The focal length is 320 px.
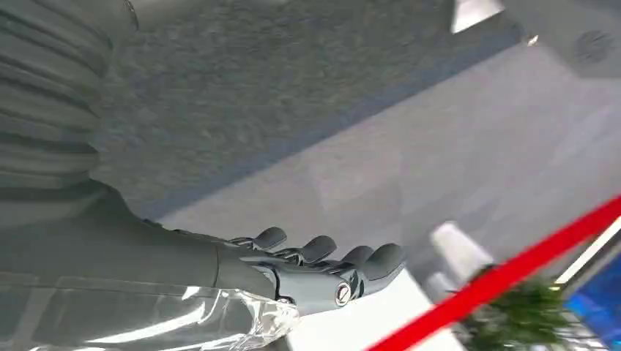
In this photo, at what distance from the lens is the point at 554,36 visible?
3.009 ft

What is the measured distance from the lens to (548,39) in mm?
941

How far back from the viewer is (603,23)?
79.9 centimetres

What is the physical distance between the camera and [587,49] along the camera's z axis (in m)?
0.858
